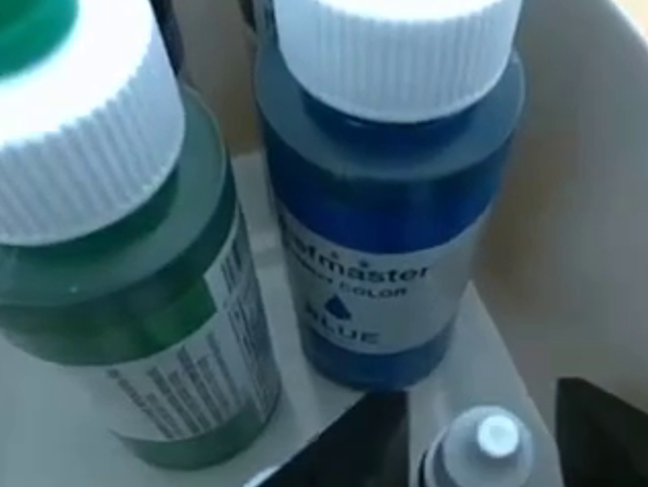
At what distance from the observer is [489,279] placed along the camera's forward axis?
14.5 cm

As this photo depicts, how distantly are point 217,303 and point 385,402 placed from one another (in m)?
0.027

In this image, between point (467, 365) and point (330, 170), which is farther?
point (467, 365)

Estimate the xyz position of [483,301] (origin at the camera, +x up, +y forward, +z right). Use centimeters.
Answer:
(-1.4, 15.3, 3.8)

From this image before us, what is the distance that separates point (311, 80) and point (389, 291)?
3.8 centimetres

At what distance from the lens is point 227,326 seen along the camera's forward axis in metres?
0.093

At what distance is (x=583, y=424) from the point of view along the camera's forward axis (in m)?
0.083

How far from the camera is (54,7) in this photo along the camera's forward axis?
0.059 metres

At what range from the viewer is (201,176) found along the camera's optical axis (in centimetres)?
7.6

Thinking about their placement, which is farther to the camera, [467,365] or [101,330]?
[467,365]

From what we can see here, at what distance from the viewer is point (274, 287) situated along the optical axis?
0.520 feet

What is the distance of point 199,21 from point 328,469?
0.102 meters

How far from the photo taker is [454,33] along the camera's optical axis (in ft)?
0.208

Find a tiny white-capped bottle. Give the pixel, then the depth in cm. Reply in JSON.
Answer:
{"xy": [481, 455], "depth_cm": 9.7}

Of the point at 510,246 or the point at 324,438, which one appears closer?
the point at 324,438

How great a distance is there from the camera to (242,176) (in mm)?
174

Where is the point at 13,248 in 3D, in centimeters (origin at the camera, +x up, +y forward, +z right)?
(-0.1, 6.9, -3.0)
